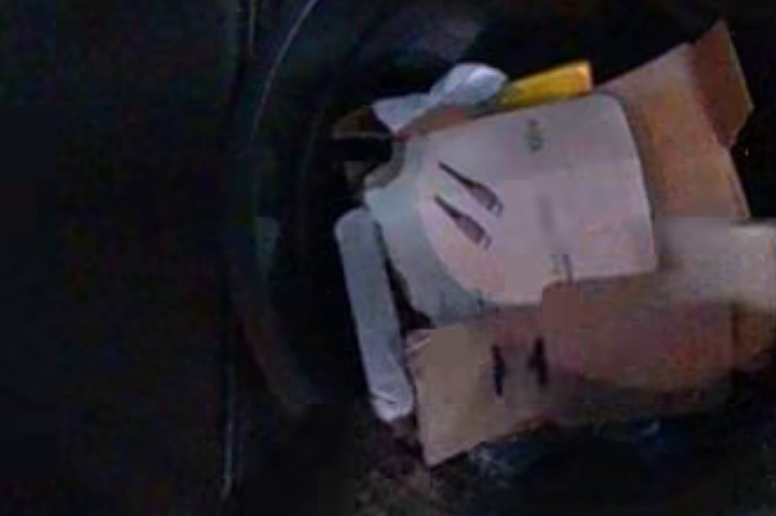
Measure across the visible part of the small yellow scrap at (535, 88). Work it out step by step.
True size ≈ 4.6 cm
Edges: (496, 98), (591, 75)
Size in the image = √((591 - 496)² + (98 - 75)²) = 98 px
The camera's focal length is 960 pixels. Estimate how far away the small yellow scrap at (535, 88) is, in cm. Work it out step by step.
Distance = focal length · true size / size in the image = 960 · 4.6 / 98 = 45.1 cm
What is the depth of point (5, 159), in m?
0.325
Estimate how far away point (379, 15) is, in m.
0.366
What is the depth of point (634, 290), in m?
0.413
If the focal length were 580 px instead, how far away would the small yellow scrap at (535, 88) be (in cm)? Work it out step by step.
Distance = focal length · true size / size in the image = 580 · 4.6 / 98 = 27.2 cm
